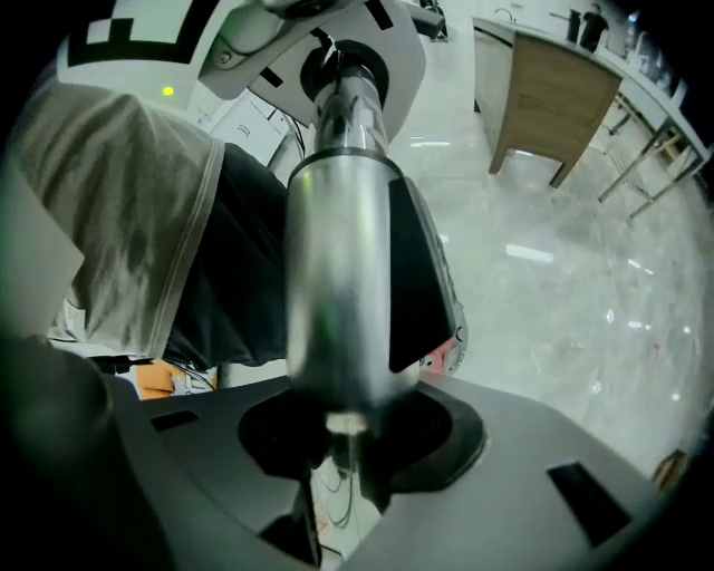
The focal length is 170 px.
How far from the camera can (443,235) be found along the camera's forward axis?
758 mm

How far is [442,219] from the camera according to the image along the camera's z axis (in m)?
0.771

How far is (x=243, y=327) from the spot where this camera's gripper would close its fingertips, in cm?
15.1

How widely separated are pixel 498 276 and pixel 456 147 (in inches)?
33.10

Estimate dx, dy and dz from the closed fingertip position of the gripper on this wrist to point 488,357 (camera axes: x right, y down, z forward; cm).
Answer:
(56.3, 25.8, 48.5)

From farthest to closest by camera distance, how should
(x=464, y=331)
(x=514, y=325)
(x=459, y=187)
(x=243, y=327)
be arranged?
1. (x=459, y=187)
2. (x=514, y=325)
3. (x=464, y=331)
4. (x=243, y=327)

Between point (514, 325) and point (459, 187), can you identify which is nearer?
point (514, 325)

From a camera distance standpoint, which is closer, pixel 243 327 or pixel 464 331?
pixel 243 327

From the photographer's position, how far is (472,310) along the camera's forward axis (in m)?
0.654

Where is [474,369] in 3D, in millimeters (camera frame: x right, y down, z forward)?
(499, 365, 601)

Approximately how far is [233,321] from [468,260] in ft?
2.792

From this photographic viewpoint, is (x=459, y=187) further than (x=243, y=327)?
Yes

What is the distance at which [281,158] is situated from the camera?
4.702 ft

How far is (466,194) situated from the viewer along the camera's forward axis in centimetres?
74.2

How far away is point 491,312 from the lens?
2.041 feet

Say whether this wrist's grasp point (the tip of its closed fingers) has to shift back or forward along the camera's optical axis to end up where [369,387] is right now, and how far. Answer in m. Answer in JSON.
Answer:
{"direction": "back", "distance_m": 0.043}

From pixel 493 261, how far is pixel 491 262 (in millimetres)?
13

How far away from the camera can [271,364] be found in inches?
38.25

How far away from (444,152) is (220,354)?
1.324 m

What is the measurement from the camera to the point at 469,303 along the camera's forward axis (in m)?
0.664

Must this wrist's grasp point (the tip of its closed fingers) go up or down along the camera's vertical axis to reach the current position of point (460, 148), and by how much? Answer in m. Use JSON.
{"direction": "up", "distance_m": 0.906}

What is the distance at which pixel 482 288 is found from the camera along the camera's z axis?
654 mm

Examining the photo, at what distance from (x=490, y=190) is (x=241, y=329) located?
114.0cm

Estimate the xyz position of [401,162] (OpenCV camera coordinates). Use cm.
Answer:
(26.6, -78.1, 91.5)

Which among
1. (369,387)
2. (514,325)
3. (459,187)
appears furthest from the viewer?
(459,187)

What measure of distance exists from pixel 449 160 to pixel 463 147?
6.34 inches

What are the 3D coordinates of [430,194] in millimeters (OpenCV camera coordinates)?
(385, -494, 814)
